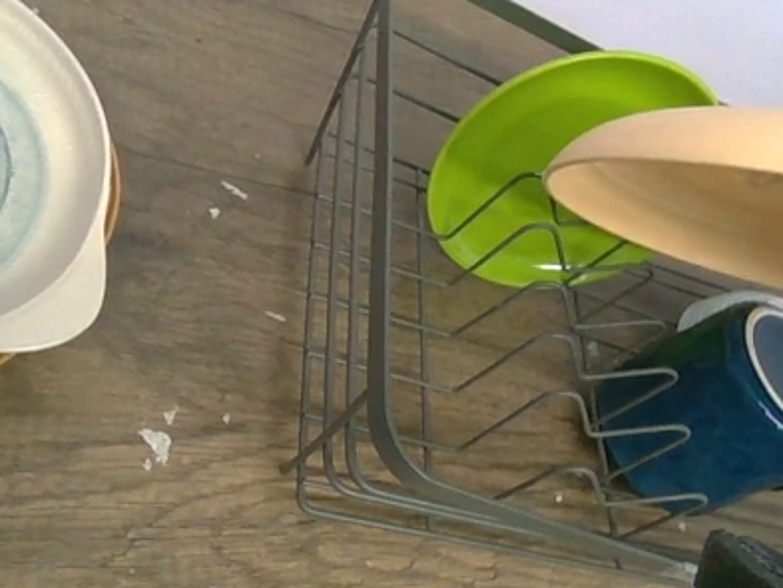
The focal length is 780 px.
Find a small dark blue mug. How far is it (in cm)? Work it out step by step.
Pixel: (760, 397)
Edge pixels: (684, 332), (762, 489)
Size in the image = √((762 - 684)² + (489 - 332)²) = 175 px
True size ≈ 8.0 cm
Depth = focal length × true size / size in the image = 780 × 8.0 / 175 = 35.7 cm
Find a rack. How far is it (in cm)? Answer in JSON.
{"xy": [453, 427], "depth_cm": 38.8}
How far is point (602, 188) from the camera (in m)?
0.328
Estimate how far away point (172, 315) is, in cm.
34.3
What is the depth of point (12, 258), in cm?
29.1
